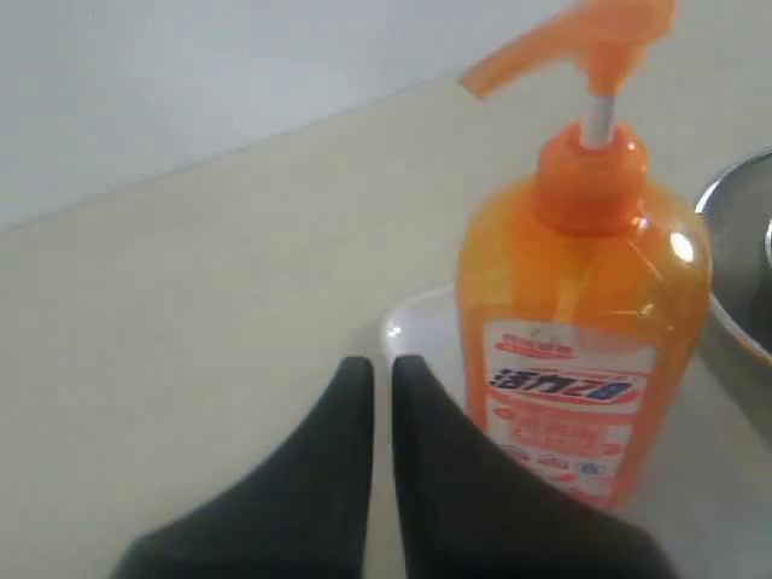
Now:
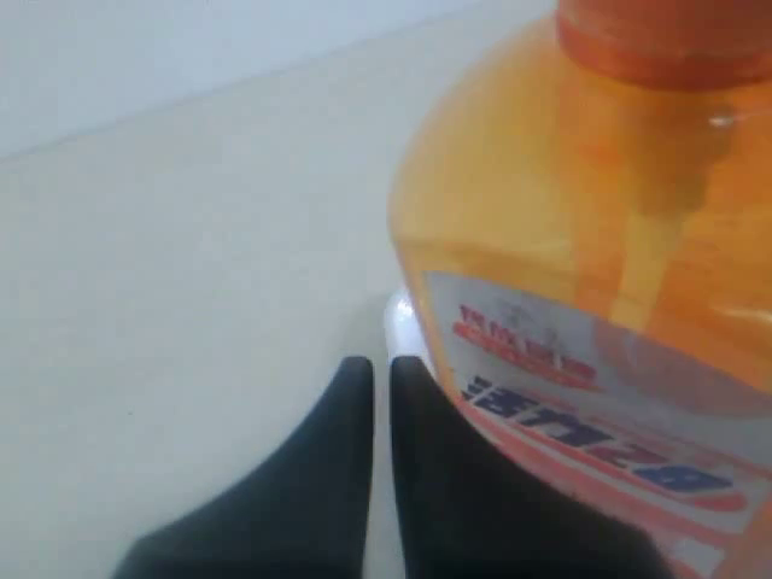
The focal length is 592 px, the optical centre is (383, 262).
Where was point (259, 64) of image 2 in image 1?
[247, 134]
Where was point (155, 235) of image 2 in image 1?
[183, 282]
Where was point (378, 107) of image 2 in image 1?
[350, 168]
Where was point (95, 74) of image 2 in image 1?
[110, 149]
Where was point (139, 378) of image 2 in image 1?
[197, 394]
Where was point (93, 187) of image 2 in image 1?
[117, 244]
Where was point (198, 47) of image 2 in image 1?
[197, 124]
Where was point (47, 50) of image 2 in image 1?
[71, 132]
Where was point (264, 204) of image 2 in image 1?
[271, 251]
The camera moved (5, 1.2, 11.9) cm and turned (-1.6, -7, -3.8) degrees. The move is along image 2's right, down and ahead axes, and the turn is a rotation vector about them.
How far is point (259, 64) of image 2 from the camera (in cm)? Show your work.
Match in image 1: (247, 134)
Lens distortion: small
Without the rotation = (247, 134) rotated by (1.6, 7, 3.8) degrees = (330, 113)
Shift in x = 330 − 259 = 71 px
Pixels from centre = 330 − 383 = -53 px
Depth = (focal length × move right − pixels from centre × move ahead) ÷ shift = (592 × 5 − (-53) × 11.9) ÷ 71 = (2960 − (-630.7)) ÷ 71 = 3590.7 ÷ 71 = 50.6 cm
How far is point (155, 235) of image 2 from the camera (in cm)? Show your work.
Match in image 1: (183, 282)
Lens distortion: small
Without the rotation = (183, 282) rotated by (1.6, 7, 3.8) degrees = (260, 255)
Shift in x = 260 − 155 = 105 px
Pixels from centre = 260 − 383 = -123 px
Depth = (focal length × move right − pixels from centre × move ahead) ÷ shift = (592 × 5 − (-123) × 11.9) ÷ 105 = (2960 − (-1463.7)) ÷ 105 = 4423.7 ÷ 105 = 42.1 cm
